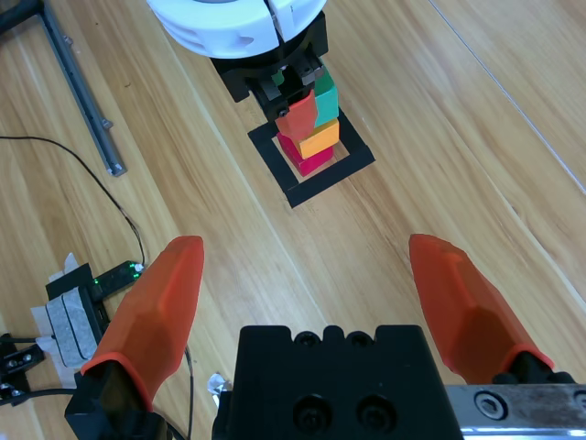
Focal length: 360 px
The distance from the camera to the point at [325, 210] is thirty-eight centimetres.
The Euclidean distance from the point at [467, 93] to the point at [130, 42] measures forty-one centimetres.
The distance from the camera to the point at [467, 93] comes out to thirty-eight centimetres.
